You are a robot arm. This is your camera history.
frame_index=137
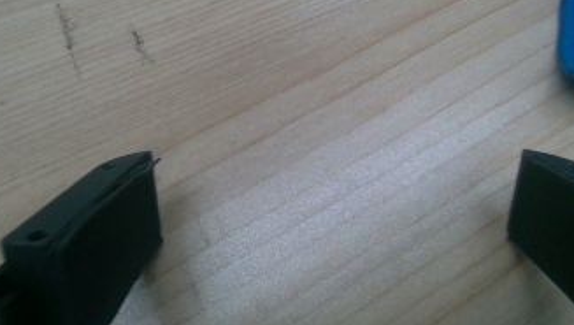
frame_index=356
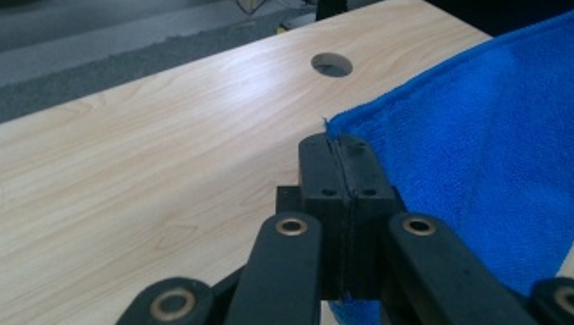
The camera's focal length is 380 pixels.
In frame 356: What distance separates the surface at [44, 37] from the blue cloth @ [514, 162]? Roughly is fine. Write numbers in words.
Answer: one thousand six hundred sixteen millimetres
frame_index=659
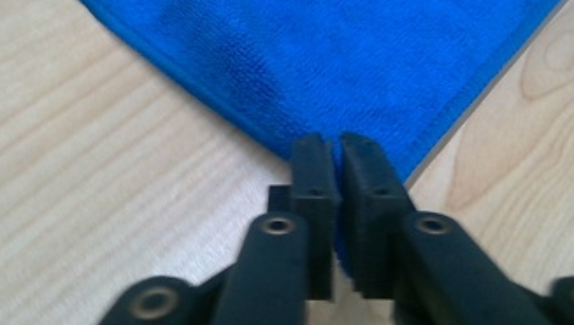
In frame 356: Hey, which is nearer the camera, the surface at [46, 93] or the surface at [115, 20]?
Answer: the surface at [46, 93]
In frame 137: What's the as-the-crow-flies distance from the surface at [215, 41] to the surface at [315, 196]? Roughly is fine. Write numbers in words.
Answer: sixty-two millimetres
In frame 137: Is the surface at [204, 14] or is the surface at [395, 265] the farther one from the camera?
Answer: the surface at [204, 14]
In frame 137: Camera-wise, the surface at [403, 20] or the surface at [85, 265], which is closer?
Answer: the surface at [85, 265]
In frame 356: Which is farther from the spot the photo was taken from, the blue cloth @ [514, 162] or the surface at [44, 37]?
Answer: the surface at [44, 37]
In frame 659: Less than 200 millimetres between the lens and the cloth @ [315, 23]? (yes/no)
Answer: yes
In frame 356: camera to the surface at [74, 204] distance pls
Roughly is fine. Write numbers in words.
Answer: two hundred eighty-nine millimetres
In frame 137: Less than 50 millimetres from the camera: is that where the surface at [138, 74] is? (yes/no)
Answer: no
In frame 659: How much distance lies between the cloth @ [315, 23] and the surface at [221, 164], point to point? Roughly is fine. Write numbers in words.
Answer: sixty-eight millimetres
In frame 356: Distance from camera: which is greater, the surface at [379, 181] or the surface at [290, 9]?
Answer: the surface at [290, 9]
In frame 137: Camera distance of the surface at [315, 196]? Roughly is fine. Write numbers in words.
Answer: one hundred four millimetres
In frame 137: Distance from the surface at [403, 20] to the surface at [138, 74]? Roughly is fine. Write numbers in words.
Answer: ninety millimetres
